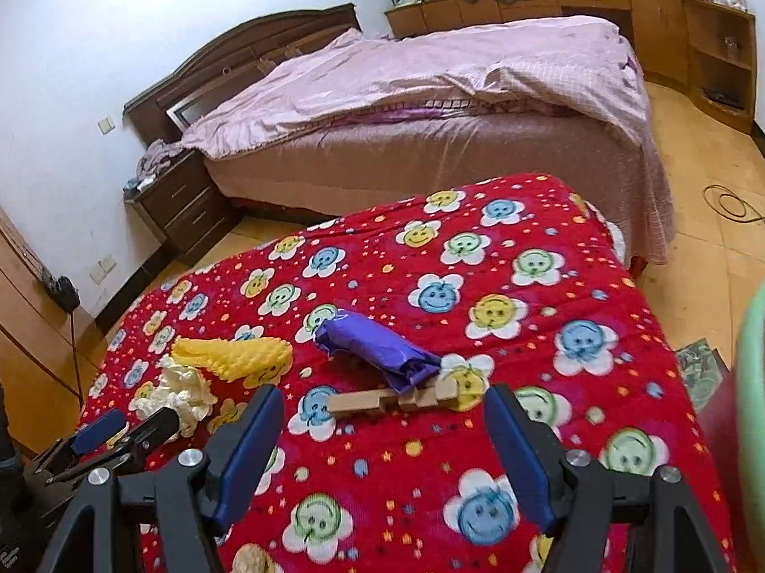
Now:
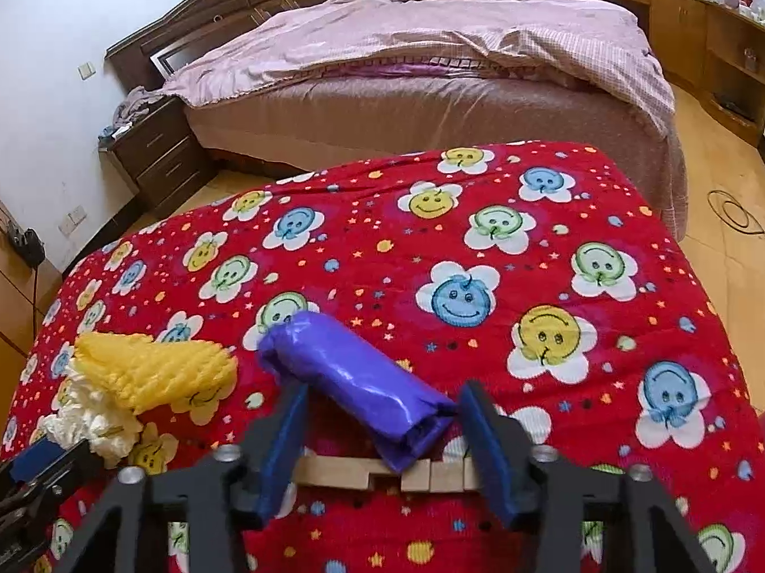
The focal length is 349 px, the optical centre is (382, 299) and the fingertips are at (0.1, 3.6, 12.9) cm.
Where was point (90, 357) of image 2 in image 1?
[186, 353]
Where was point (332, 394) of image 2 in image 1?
[360, 352]
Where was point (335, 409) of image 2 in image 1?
[362, 363]
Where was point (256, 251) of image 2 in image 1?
[298, 279]
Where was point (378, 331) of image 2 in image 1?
[385, 321]
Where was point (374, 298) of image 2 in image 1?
[381, 301]
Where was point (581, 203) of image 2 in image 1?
[526, 222]
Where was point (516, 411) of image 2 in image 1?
[471, 358]
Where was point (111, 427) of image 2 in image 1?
[193, 399]
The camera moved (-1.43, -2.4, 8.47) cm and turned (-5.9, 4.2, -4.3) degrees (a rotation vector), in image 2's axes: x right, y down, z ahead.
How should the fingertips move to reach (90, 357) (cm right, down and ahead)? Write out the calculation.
Match in image 1: (186, 353)
Lens distortion: too large to triangulate
Depth by eye: about 12.3 cm
Right of the camera: about -14.1 cm
Down from the camera: about 2.8 cm
Offset = (right, down, depth) - fingertips = (-14.1, 2.8, 12.3) - (0.1, 3.6, 12.9) = (-14.2, -0.8, -0.6) cm
If I closed now, would that point be between the fingertips? no
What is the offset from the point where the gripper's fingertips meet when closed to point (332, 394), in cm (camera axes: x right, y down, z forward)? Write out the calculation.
Match in image 1: (360, 352)
Lens distortion: small
Without the rotation = (360, 352) rotated by (5.9, -4.2, 4.3) degrees = (332, 313)
Parallax in y = 313 - 394 = -81 px
Pixels from centre = 313 - 299 = 14 px
Depth = (focal length * move down - pixels from centre * move ahead) / parallax = (349 * (-2.4) - 14 * 8.47) / (-81) = (-837.6 - 118.58) / (-81) = -956.18 / (-81) = 11.8 cm
Right of the camera = (x - centre x) * depth / focal length = (332 - 382) * 11.8 / 349 = -1.7 cm
Down from the camera = (y - centre y) * depth / focal length = (394 - 299) * 11.8 / 349 = 3.2 cm
Offset = (right, down, depth) - fingertips = (-1.7, 3.2, 11.8) - (0.1, 3.6, 12.9) = (-1.8, -0.4, -1.1) cm
If I closed now, would that point be between the fingertips? yes
